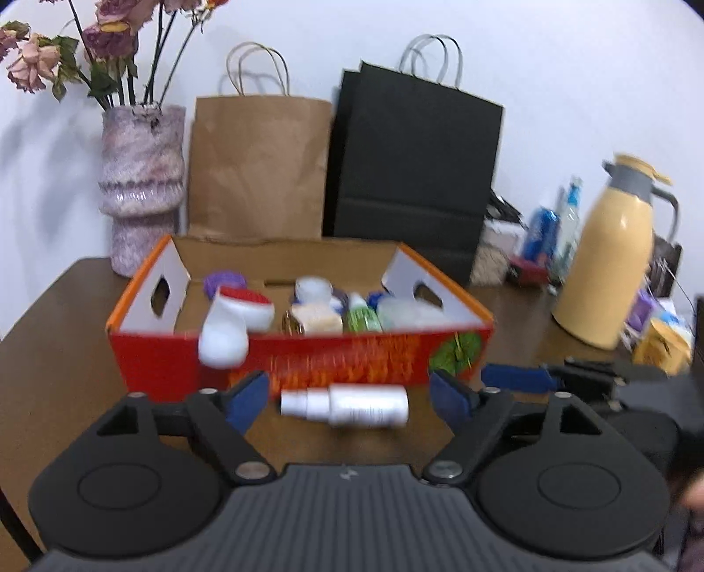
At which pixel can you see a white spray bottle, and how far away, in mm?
(347, 404), 231 mm

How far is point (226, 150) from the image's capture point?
0.411 metres

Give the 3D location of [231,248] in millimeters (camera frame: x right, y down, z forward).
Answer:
(-154, -58, 403)

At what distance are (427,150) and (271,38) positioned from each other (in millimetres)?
305

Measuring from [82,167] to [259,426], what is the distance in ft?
1.699

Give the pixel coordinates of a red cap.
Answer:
[246, 295]

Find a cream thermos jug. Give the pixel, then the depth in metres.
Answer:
(611,255), 0.376 metres

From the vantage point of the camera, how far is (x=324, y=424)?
9.38 inches

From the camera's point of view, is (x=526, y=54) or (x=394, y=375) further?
(x=526, y=54)

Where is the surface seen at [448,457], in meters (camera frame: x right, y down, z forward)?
(0.022, 0.037, 0.065)

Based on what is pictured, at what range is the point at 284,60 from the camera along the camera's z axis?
0.412 metres

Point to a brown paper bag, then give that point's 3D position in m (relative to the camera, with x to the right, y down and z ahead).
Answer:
[260, 167], at (-0.126, -0.176, 0.424)

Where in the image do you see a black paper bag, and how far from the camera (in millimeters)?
(413, 167), 441 millimeters

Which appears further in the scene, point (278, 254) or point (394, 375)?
point (278, 254)

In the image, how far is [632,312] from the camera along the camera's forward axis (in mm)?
479

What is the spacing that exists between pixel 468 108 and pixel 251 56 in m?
0.344

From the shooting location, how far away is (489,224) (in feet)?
1.677

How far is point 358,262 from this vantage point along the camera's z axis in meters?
0.464

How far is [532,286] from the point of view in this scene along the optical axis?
0.622m

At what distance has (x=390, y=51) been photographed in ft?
1.448

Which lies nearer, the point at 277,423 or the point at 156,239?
the point at 277,423

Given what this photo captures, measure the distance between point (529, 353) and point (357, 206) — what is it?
1.003ft
